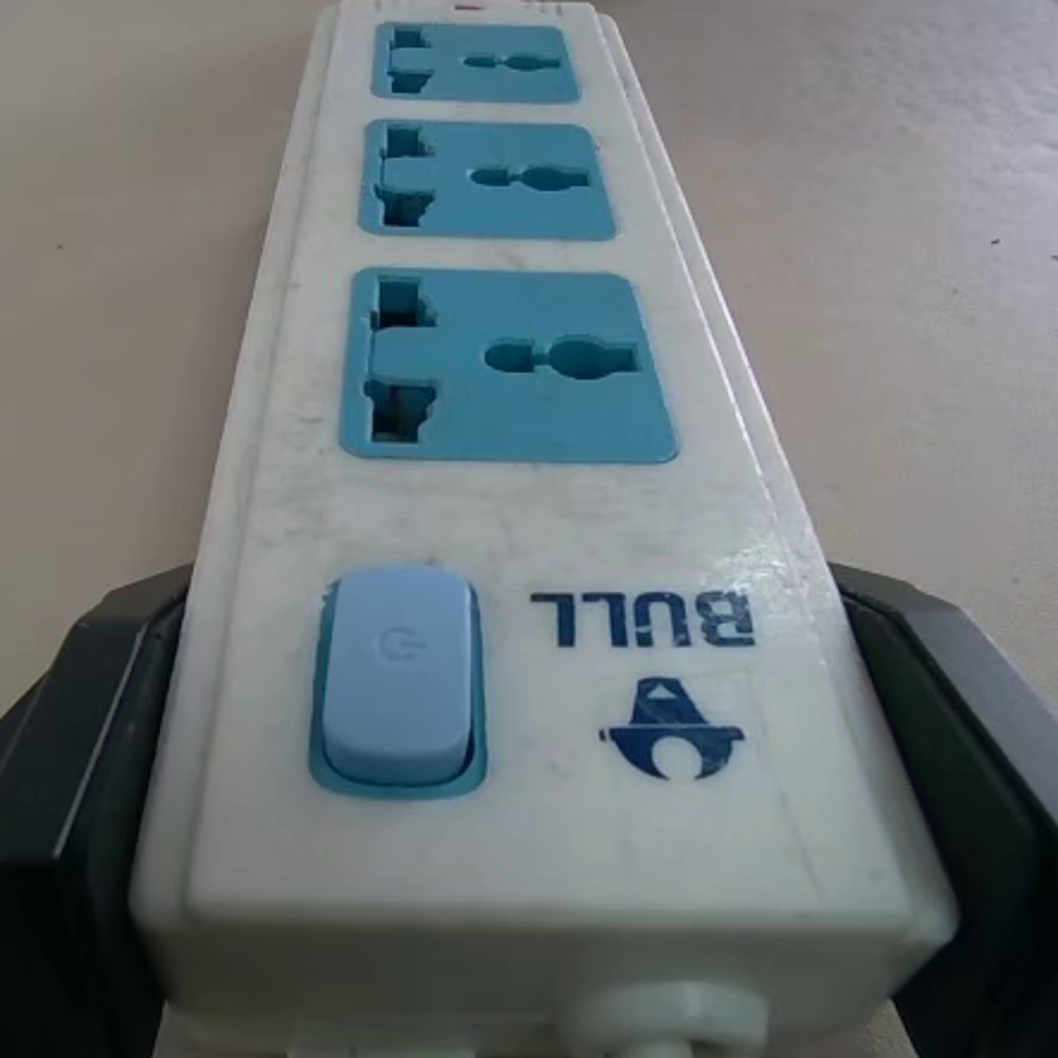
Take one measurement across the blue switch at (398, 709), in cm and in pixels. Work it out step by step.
Physical size ≈ 1.8 cm
Edges: (398, 567), (398, 796)
Apparent size = 796 − 567 = 229 px
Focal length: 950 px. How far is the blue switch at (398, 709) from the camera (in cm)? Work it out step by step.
Depth = focal length × physical size / apparent size = 950 × 1.8 / 229 = 7.5 cm
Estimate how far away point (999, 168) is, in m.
0.192
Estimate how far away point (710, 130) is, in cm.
20.9
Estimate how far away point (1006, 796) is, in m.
0.060
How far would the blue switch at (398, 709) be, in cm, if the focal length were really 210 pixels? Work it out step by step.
Depth = focal length × physical size / apparent size = 210 × 1.8 / 229 = 1.7 cm
